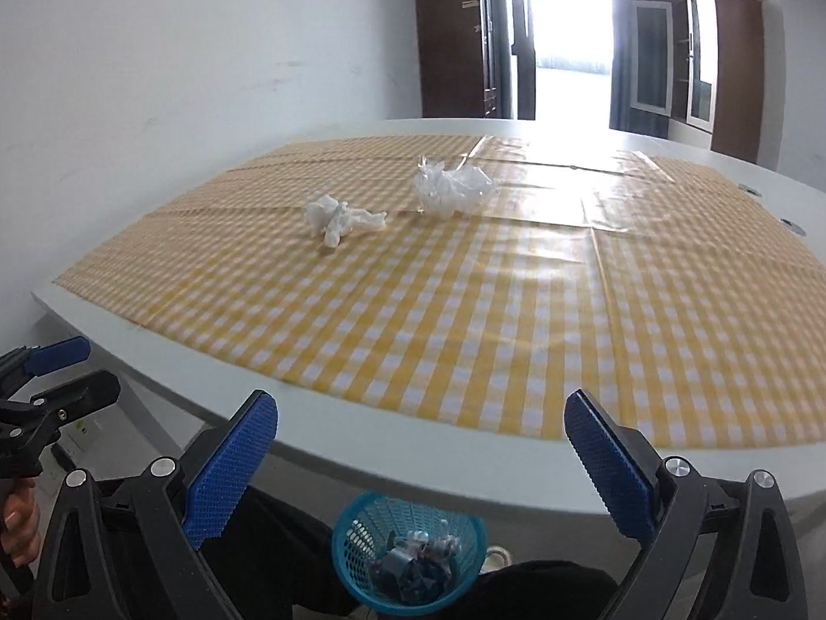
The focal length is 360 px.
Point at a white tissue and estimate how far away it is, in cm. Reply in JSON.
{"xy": [444, 192], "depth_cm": 36.2}
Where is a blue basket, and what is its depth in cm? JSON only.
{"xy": [365, 524], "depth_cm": 62.1}
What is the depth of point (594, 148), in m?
0.71
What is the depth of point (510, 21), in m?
2.60
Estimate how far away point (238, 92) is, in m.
0.87
